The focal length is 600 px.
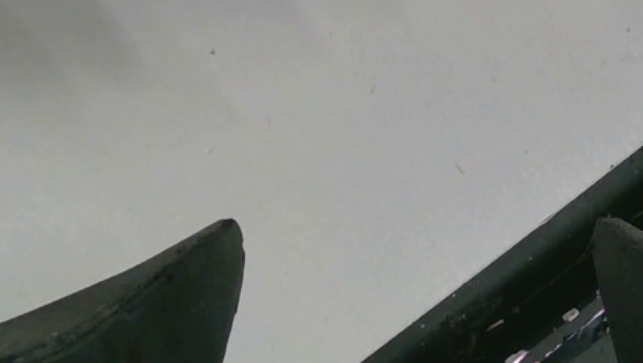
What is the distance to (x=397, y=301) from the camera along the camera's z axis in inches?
8.87

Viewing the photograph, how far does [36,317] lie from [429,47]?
0.143 meters

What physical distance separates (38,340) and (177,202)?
12.2 cm

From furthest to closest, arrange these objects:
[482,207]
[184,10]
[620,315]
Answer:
1. [482,207]
2. [184,10]
3. [620,315]

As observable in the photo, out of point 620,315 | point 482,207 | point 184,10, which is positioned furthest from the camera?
point 482,207

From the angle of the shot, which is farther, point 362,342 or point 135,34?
point 362,342

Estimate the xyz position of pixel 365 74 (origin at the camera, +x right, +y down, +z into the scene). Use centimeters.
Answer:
(1.5, -3.6, 19.9)

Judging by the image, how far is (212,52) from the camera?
0.193 m

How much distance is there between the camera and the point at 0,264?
20.6 centimetres

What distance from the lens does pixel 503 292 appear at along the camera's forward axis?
237 millimetres

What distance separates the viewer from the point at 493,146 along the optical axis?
21.1 cm

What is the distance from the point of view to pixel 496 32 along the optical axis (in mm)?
199

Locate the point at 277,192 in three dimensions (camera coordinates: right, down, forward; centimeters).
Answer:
(-1.4, 0.4, 20.8)

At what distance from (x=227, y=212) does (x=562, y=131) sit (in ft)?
0.407

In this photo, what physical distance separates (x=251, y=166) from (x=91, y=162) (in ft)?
0.157

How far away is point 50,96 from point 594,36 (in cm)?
18.1

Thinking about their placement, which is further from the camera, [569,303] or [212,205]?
[569,303]

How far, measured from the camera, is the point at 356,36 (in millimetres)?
195

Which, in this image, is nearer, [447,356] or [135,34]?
[135,34]

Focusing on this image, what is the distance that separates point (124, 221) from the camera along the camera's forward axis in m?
0.206

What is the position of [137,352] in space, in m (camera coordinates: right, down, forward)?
(-0.028, 0.027, 0.102)

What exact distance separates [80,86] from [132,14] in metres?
0.027

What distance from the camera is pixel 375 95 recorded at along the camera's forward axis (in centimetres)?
20.1
